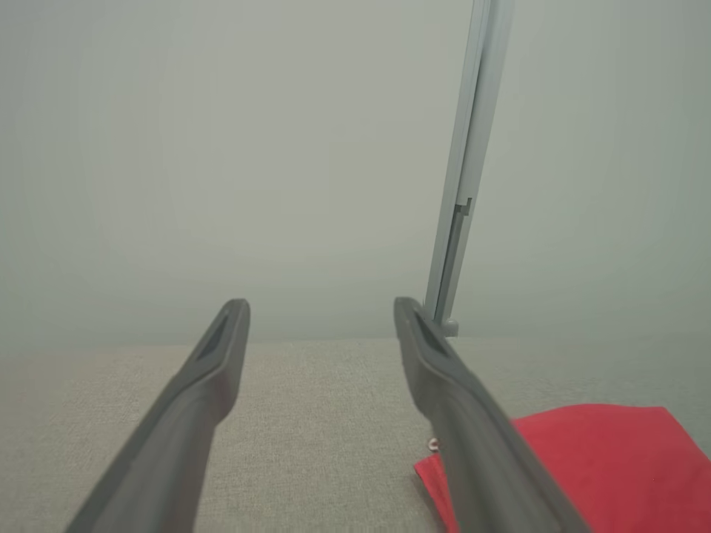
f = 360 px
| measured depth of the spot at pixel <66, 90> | 50.8 cm |
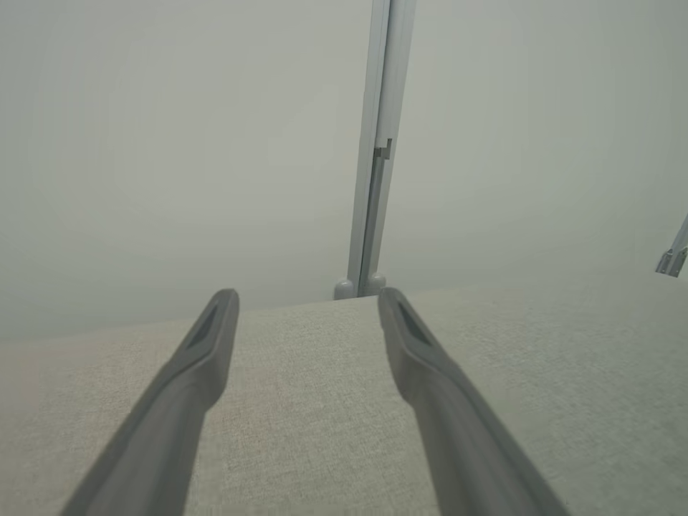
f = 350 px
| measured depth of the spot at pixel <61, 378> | 22.6 cm |
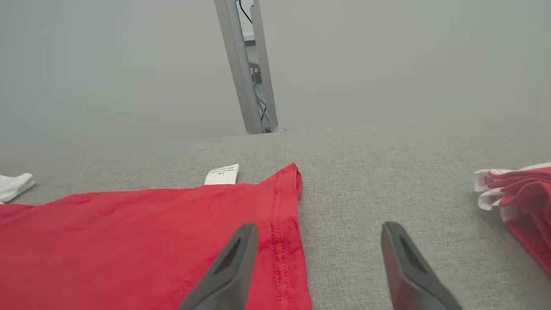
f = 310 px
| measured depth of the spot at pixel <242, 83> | 65.2 cm |
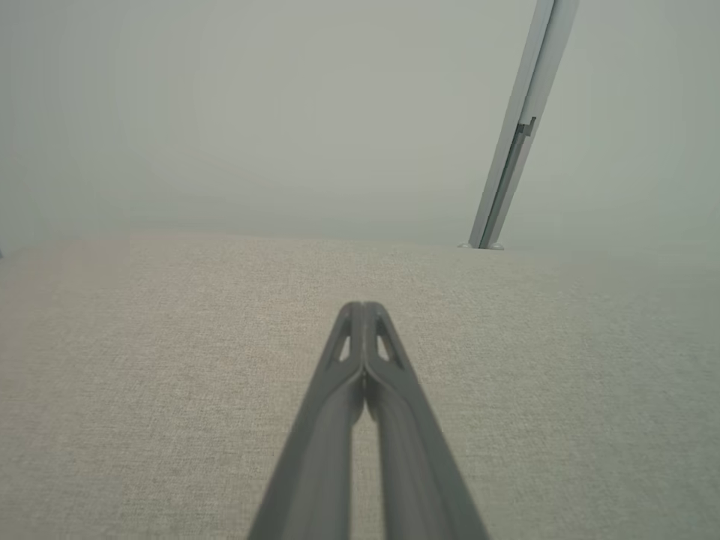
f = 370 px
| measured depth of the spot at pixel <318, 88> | 62.9 cm |
